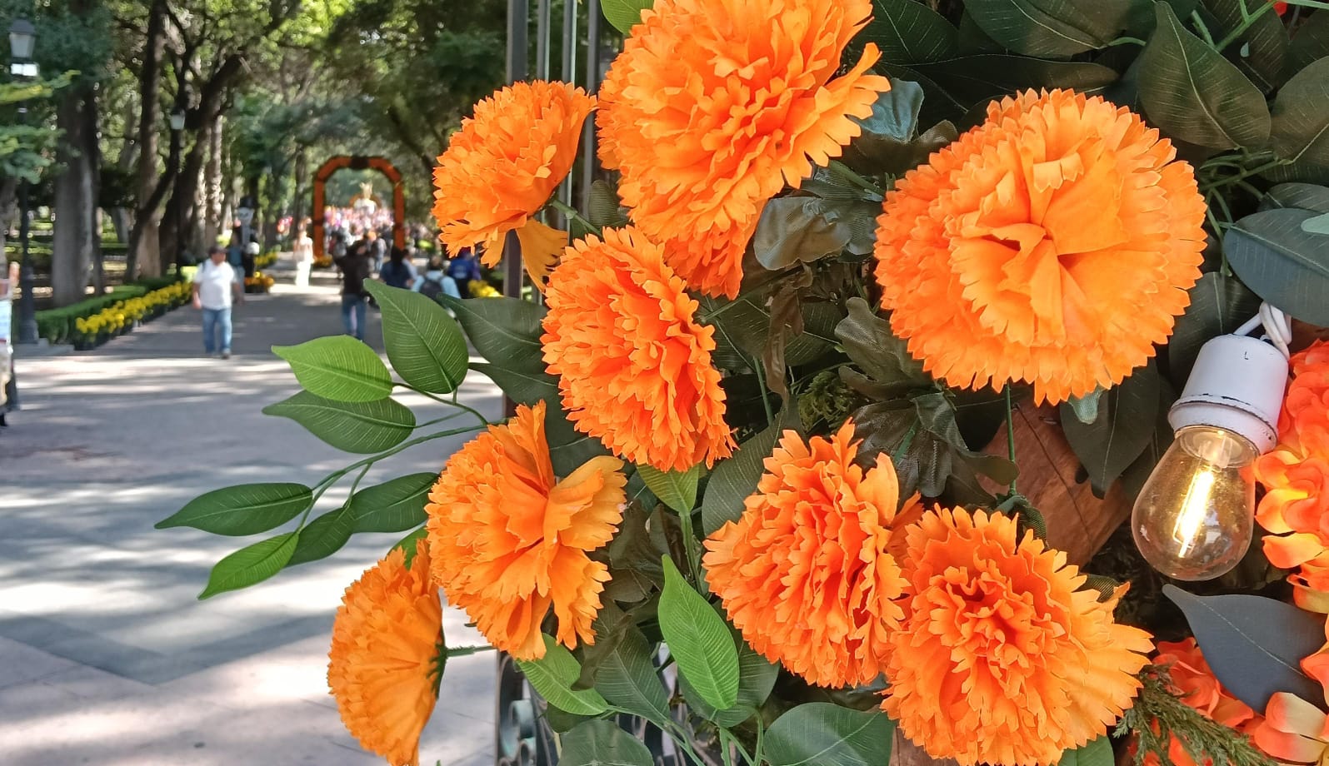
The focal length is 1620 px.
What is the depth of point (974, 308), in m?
0.560
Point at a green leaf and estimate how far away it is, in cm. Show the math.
Pixel: (242, 509)
Edges: (157, 522), (312, 498)
Size in pixels = sqrt((312 - 157)**2 + (522 - 498)**2) = 157 px
Actual size ~ 6.0 cm
Distance from the camera = focal length * actual size / size in pixels = 1620 * 6.0 / 157 = 61.9 cm
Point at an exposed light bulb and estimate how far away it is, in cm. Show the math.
Pixel: (1211, 461)
Edges: (1174, 575), (1270, 310)
Size in pixels = sqrt((1270 - 1174)**2 + (575 - 310)**2) = 282 px
Actual size ~ 10.0 cm
Distance from the camera = focal length * actual size / size in pixels = 1620 * 10.0 / 282 = 57.4 cm
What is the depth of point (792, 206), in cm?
57.4
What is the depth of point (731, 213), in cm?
56.9
